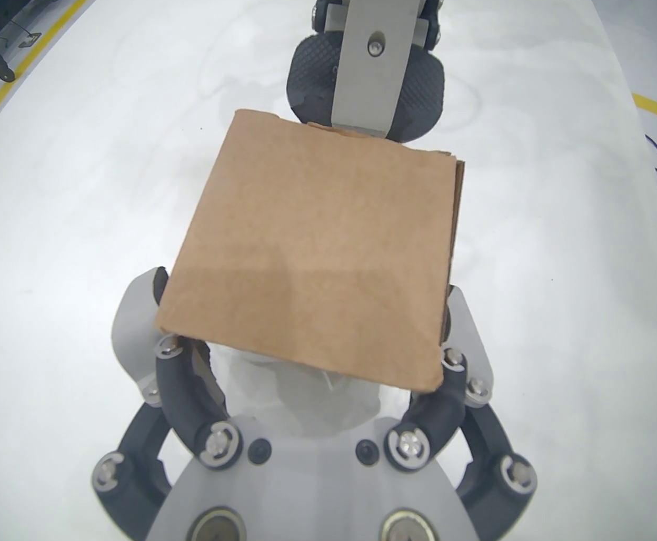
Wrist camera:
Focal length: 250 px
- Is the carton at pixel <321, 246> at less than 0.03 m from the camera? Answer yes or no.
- no
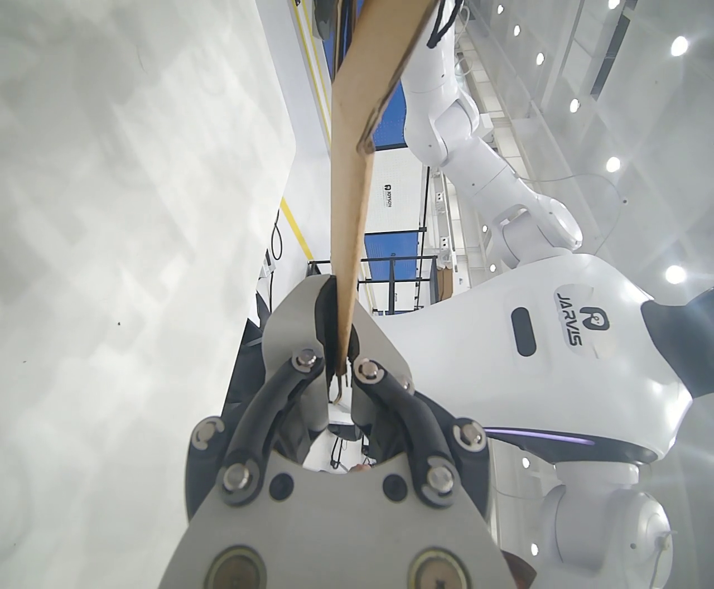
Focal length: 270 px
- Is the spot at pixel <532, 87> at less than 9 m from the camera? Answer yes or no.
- yes
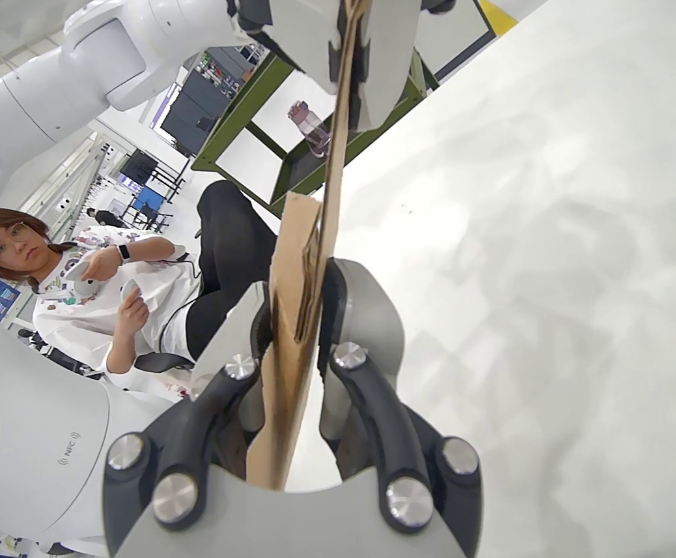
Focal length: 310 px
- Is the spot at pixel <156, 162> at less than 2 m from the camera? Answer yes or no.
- no
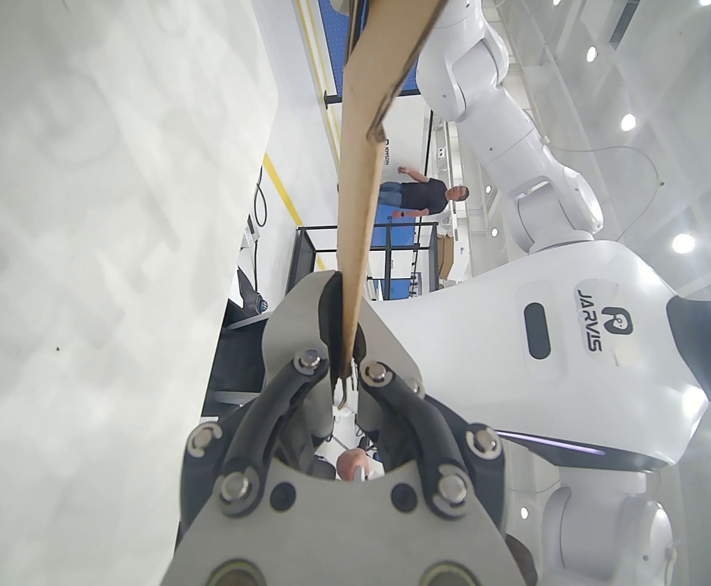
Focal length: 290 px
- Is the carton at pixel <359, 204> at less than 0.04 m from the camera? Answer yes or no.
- no
